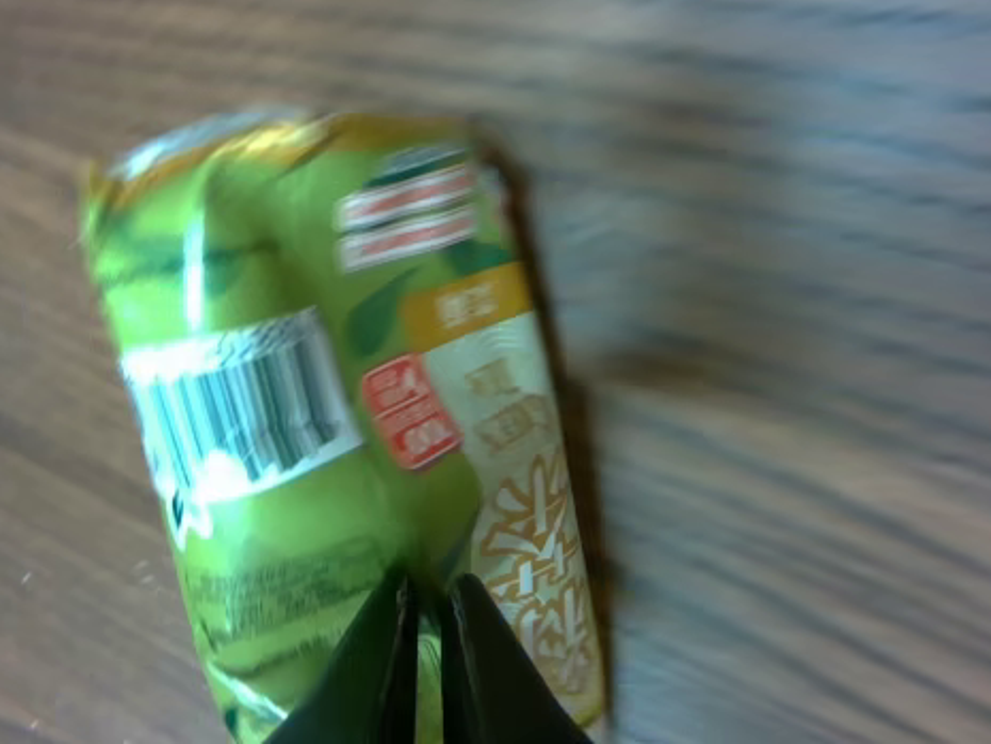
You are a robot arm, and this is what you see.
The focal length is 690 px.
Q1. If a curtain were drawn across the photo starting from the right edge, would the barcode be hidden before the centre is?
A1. No.

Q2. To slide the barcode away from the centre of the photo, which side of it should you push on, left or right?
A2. Right.

